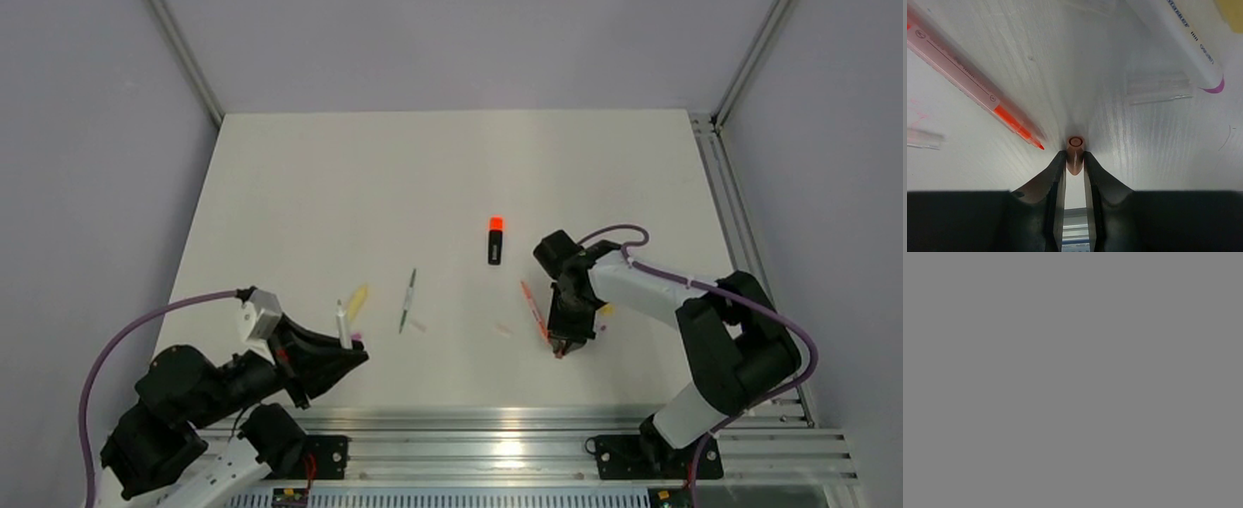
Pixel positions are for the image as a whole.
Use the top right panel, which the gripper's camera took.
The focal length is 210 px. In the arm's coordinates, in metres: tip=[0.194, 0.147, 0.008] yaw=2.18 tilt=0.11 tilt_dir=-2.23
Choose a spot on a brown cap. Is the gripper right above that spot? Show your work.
Brown cap: at (1075, 143)
Where the gripper would land: (1074, 154)
Gap right in the image: about 0.000 m
Gap up in the image: about 0.014 m
Image right, in the arm's axes = (cos(yaw), sin(yaw)) = (cos(2.18), sin(2.18)) = (-0.572, 0.820)
Image up, in the arm's axes = (-sin(yaw), cos(yaw)) = (-0.820, -0.572)
Move = gap right * image right + gap up * image up = 0.000 * (-0.572, 0.820) + 0.014 * (-0.820, -0.572) = (-0.011, -0.008) m
New position = tip + move = (0.194, 0.147) + (-0.011, -0.008) = (0.183, 0.139) m
Length of the move = sqrt((-0.011)^2 + (-0.008)^2) = 0.014 m
Lined up (within 0.02 m)? 0.014 < 0.02, so yes
